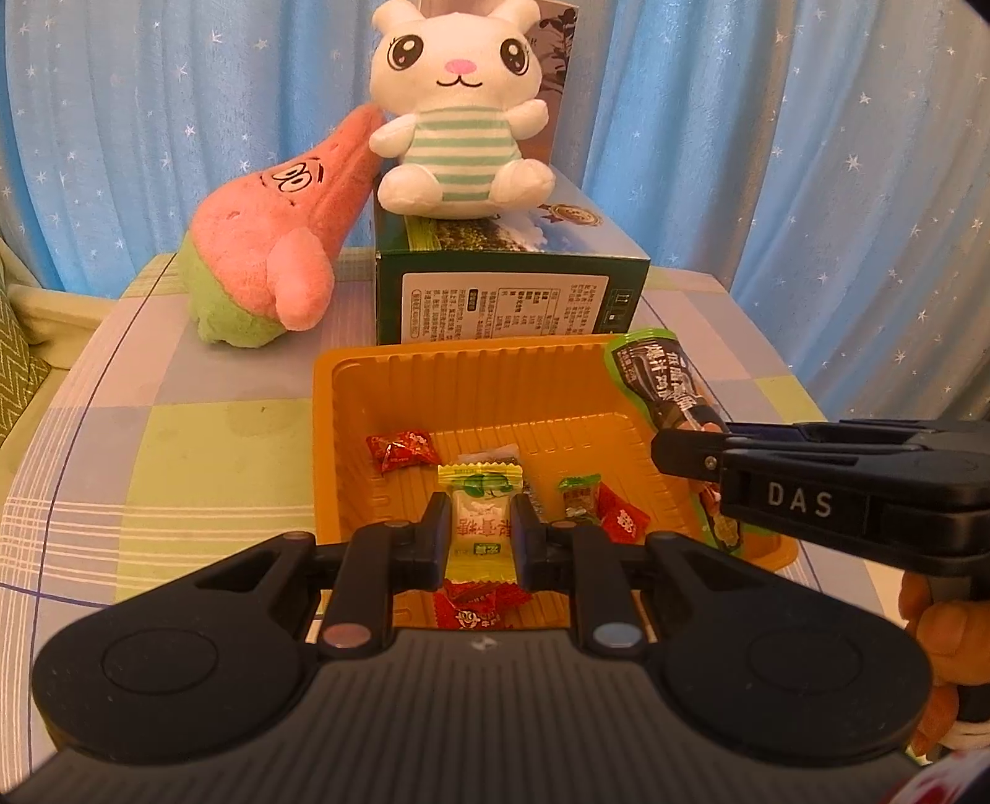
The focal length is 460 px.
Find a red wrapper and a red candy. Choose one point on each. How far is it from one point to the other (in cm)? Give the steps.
Red wrapper: pixel (477, 605), depth: about 22.6 cm
Red candy: pixel (401, 447), depth: about 31.0 cm
Gap across the image: about 9.2 cm
Depth gap = 31.0 - 22.6 = 8.4 cm
Distance = sqrt(gap across the image^2 + depth gap^2) = sqrt(9.2^2 + 8.4^2) = 12.5 cm
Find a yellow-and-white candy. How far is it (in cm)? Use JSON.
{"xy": [480, 526], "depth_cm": 14.5}
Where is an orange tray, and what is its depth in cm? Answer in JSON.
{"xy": [434, 378], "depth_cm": 32.2}
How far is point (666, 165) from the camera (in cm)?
59.4
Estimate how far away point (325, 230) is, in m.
0.364
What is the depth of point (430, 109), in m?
0.264
